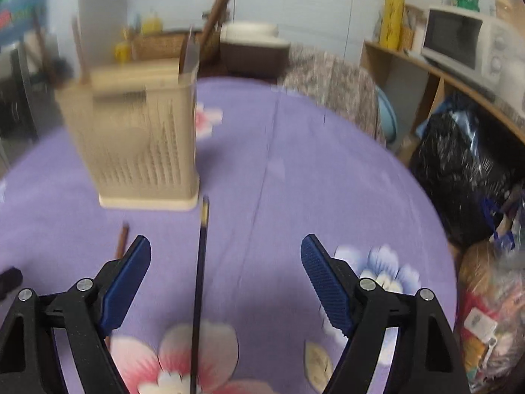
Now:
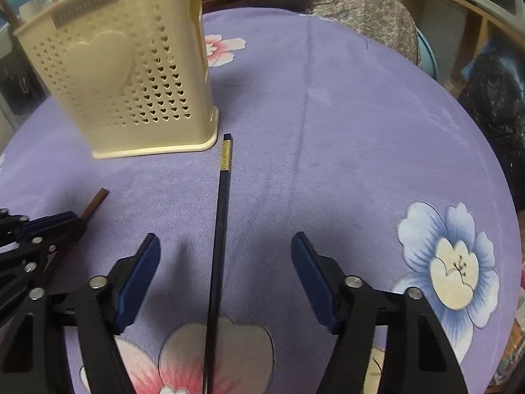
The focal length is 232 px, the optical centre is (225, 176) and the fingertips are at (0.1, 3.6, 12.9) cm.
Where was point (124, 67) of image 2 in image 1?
[141, 146]
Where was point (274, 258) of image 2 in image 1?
[236, 284]
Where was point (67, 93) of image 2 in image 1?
[92, 155]
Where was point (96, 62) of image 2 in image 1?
[120, 139]
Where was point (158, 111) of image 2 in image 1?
[159, 178]
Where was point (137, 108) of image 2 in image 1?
[144, 174]
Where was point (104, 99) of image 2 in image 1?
[120, 164]
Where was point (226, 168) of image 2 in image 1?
[205, 226]
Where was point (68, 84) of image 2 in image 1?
[94, 148]
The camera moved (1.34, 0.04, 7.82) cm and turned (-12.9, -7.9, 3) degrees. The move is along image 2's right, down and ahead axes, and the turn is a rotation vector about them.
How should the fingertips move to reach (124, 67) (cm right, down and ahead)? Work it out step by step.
Same point in image 1: (141, 146)
Lens distortion: too large to triangulate
Depth ~ 13.4 cm
Right of the camera ~ -6.8 cm
Down from the camera ~ -7.3 cm
Offset = (right, down, depth) - fingertips = (-6.8, -7.3, 13.4) - (0.1, 3.6, 12.9) = (-6.9, -10.9, 0.5) cm
Would closing now pinch that exact spot? no
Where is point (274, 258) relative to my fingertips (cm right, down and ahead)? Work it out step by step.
Same point in image 1: (236, 284)
Lens distortion: too large to triangulate
Depth ~ 13.7 cm
Right of the camera ~ 3.1 cm
Down from the camera ~ 5.1 cm
Offset = (right, down, depth) - fingertips = (3.1, 5.1, 13.7) - (0.1, 3.6, 12.9) = (3.0, 1.5, 0.8) cm
Would closing now pinch that exact spot? maybe
